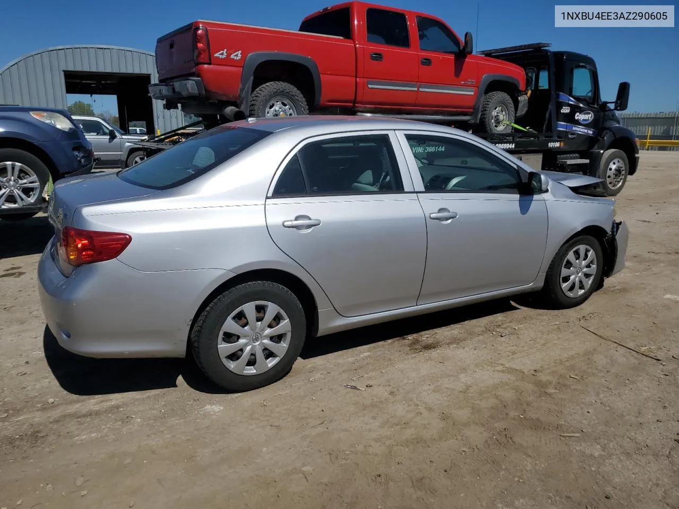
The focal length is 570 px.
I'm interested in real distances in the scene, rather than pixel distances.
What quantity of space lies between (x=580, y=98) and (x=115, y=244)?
965cm

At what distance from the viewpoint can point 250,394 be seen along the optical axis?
3.45 meters

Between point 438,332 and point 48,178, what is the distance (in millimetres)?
4767

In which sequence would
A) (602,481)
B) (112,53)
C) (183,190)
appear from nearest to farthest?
1. (602,481)
2. (183,190)
3. (112,53)

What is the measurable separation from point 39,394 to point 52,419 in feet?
1.20

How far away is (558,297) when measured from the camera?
15.7 ft

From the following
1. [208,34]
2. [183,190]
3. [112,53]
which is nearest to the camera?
[183,190]

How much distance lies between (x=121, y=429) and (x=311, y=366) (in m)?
1.28

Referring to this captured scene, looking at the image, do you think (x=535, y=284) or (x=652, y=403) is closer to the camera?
(x=652, y=403)

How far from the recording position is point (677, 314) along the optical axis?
4.84 m

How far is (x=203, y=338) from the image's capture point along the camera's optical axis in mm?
3219

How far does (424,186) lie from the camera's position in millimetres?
3992

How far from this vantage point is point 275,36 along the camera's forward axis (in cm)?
706

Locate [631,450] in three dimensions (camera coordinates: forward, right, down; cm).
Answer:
(290, 149, 100)

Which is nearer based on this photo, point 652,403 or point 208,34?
point 652,403

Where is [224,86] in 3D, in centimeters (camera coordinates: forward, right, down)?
(692, -140, -204)

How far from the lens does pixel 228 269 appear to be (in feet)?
10.5

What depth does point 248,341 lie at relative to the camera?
3348 mm

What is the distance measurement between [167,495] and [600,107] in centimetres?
1069

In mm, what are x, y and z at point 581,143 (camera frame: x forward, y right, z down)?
(10656, 4524, -2071)

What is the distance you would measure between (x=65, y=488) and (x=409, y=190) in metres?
2.64

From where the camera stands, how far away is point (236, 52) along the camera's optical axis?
6871 millimetres
